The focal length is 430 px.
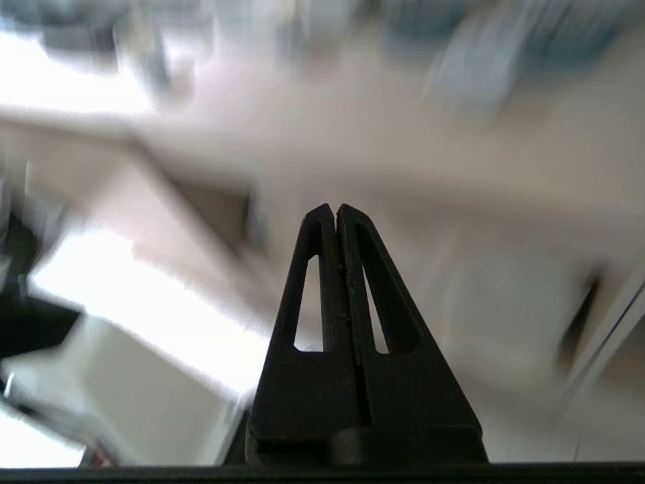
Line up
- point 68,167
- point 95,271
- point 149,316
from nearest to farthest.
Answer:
point 68,167 → point 149,316 → point 95,271

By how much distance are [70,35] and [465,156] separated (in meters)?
0.937

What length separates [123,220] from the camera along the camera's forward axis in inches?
51.29

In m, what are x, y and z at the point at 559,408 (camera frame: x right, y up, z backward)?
(0.482, -0.339, -0.908)

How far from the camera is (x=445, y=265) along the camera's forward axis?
31.97 inches

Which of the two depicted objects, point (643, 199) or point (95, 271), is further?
point (95, 271)

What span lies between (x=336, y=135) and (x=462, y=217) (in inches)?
7.88

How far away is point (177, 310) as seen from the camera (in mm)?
1635

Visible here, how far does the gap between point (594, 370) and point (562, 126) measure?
0.414m

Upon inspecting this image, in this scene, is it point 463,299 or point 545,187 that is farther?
point 463,299

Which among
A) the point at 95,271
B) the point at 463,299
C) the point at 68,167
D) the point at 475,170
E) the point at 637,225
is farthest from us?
the point at 95,271

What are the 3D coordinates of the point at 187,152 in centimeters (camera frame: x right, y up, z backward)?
(-22.4, 14.9, -71.3)

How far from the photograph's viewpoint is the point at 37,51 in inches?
42.32

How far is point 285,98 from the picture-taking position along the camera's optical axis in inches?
26.51

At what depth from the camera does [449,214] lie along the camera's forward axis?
1.713ft

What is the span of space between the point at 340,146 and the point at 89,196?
99.2 centimetres

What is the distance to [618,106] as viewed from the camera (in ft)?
1.611

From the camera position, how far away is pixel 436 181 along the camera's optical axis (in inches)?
19.93

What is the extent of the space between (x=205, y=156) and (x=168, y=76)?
0.191 m

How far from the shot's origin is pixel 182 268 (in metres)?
1.451

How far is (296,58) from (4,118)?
82.7cm

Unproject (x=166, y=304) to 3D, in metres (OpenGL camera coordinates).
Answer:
(-0.610, -0.241, -1.667)
